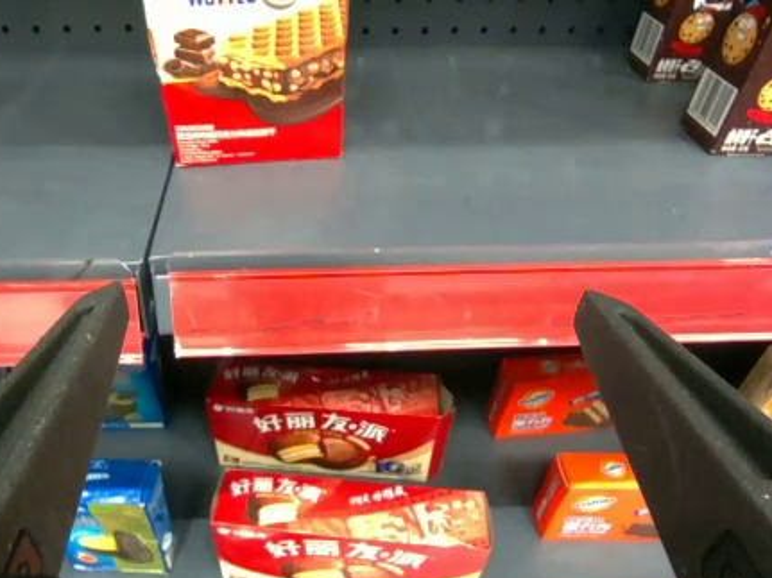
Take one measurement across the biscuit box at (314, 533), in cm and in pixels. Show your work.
Physical span ≈ 21.8 cm
Edges: (212, 524), (489, 550)
Span in pixels = √((489 − 212)² + (550 − 524)²) = 278 px
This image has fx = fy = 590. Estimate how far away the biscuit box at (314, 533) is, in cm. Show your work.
Depth = focal length × physical span / span in pixels = 590 × 21.8 / 278 = 46.3 cm
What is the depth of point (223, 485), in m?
0.490
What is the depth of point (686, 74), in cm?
40.3
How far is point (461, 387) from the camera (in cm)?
69.3
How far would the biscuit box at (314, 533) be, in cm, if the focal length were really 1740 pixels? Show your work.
Depth = focal length × physical span / span in pixels = 1740 × 21.8 / 278 = 136.4 cm
